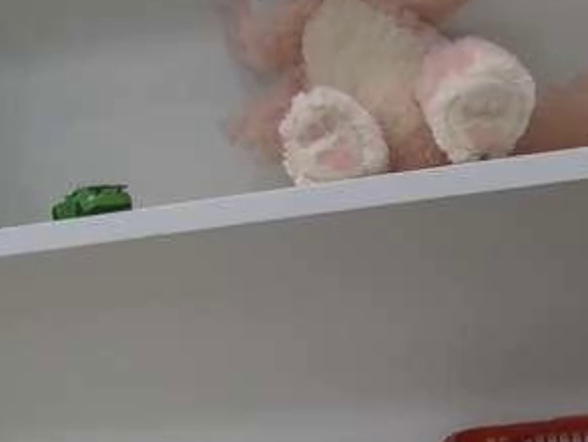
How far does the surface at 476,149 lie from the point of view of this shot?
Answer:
51.5 cm
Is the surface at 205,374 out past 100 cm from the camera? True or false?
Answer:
false
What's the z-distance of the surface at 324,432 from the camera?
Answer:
74.4 cm
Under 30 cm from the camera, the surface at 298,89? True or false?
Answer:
false
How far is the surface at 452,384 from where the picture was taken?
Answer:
71.0 cm
